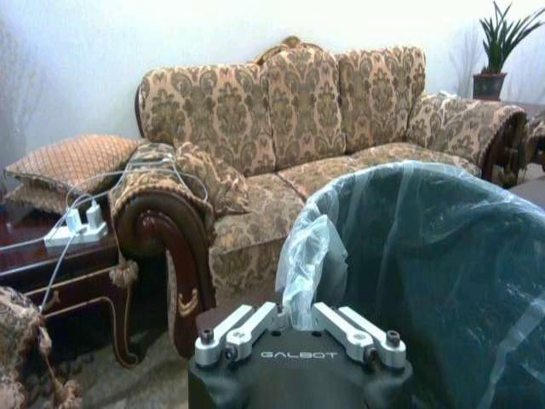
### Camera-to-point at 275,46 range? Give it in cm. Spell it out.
One hundred ninety-seven centimetres.

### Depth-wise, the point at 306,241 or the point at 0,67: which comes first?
The point at 306,241.

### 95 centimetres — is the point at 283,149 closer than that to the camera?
No.

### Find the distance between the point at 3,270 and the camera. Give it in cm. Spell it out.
One hundred two centimetres.

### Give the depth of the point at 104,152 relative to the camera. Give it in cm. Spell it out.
One hundred forty-three centimetres.

